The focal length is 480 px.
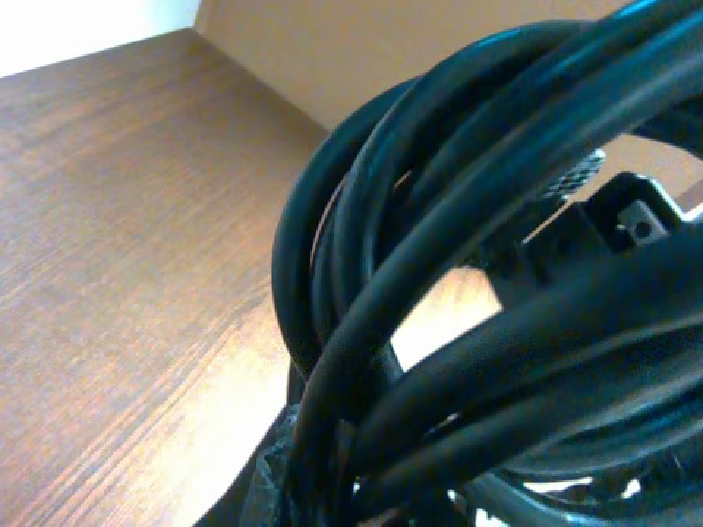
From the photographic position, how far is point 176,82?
2.432 ft

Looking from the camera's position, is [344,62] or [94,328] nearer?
[94,328]

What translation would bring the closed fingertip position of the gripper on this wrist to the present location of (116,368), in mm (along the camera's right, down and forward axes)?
(-214, 62, 338)

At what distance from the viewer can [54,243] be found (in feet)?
1.572

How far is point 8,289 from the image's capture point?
1.408 ft

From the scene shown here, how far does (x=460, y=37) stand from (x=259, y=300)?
513 mm

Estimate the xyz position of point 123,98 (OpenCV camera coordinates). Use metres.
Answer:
(-0.319, -0.231, 0.661)

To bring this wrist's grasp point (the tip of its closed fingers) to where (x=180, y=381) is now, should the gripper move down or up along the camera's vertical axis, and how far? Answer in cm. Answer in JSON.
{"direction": "down", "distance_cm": 8.0}

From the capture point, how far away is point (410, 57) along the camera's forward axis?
773 mm

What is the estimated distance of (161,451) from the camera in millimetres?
409

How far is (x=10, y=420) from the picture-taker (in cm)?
37.0

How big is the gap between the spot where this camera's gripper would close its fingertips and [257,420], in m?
0.405

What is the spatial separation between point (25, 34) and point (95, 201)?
23.2cm

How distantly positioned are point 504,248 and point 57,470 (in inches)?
14.89

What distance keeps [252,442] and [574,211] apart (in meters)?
0.379

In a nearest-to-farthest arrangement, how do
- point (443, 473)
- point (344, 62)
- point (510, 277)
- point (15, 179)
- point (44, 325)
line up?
point (443, 473) → point (510, 277) → point (44, 325) → point (15, 179) → point (344, 62)

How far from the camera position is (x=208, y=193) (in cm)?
62.7

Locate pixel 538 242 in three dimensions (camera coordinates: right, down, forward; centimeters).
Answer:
(7.4, -0.8, 18.9)

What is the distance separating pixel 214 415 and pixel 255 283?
17.2cm

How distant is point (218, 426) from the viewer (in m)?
0.447

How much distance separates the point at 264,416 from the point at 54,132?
1.376ft

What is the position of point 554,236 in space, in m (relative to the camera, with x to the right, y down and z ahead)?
(0.080, -0.011, 0.187)

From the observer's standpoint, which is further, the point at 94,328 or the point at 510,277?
the point at 94,328

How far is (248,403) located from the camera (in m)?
0.476

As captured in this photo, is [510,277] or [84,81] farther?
[84,81]

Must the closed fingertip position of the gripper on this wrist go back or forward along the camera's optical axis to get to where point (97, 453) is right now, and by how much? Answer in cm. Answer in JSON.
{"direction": "forward", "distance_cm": 29.0}

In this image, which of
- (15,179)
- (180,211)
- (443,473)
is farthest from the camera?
(180,211)
